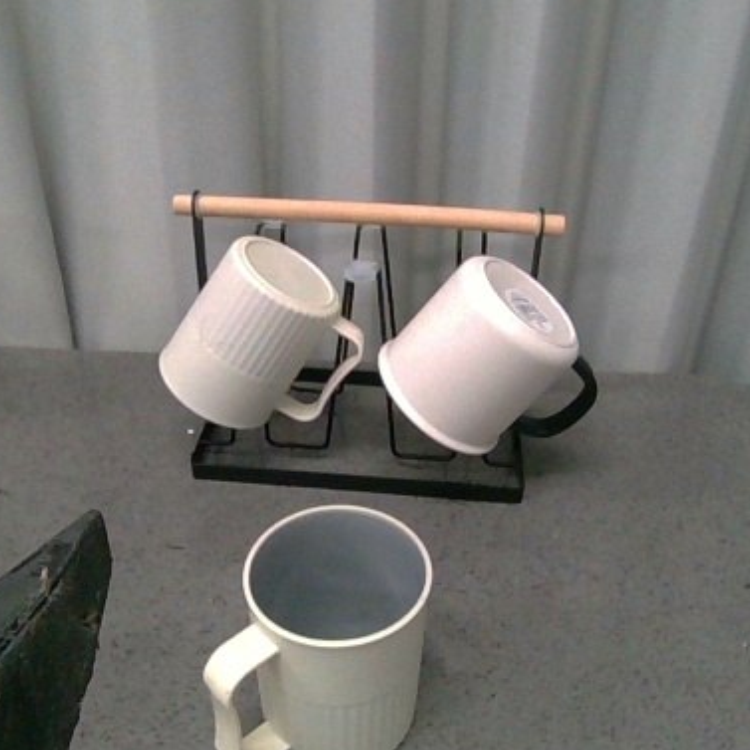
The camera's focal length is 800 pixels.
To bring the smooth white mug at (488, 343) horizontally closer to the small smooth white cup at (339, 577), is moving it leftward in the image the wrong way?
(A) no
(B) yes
A
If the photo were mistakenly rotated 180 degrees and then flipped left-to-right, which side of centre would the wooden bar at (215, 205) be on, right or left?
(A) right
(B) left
B
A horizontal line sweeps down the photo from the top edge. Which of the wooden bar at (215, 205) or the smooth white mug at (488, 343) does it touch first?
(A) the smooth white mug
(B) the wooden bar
B
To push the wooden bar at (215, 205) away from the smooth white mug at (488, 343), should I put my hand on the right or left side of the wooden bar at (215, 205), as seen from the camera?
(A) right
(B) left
A
